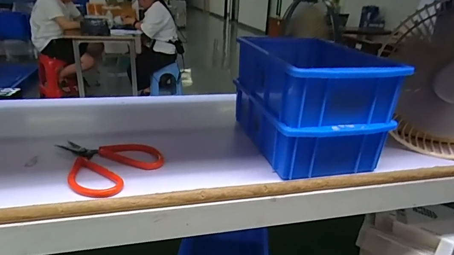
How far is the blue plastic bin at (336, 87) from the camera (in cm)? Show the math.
Edge pixels: (239, 66), (414, 71)
Real span across the line of sight ≈ 21.4 cm
Span in the image = sqrt((414 - 239)^2 + (71 - 66)^2) = 175 px
Focal length ≈ 330 px
Depth = focal length * real span / span in the image = 330 * 21.4 / 175 = 40.4 cm
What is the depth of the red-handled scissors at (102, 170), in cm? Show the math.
Edge pixels: (55, 145), (156, 149)
Real span across the line of sight ≈ 11.3 cm
Span in the image = sqrt((156 - 55)^2 + (149 - 145)^2) = 101 px
Depth = focal length * real span / span in the image = 330 * 11.3 / 101 = 36.9 cm
